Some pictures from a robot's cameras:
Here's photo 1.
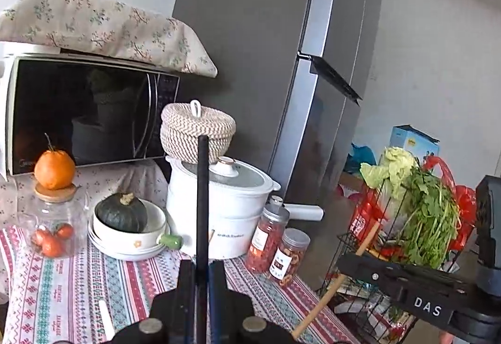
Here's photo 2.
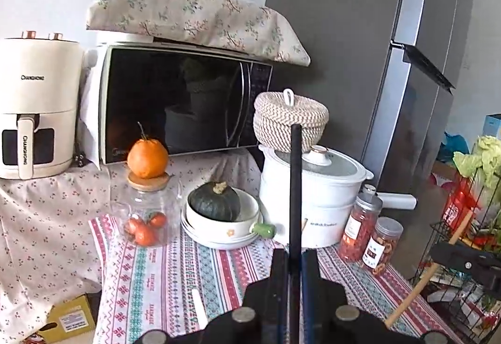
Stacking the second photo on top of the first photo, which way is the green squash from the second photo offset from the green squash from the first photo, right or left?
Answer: Right
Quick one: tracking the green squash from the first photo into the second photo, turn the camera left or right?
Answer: Right
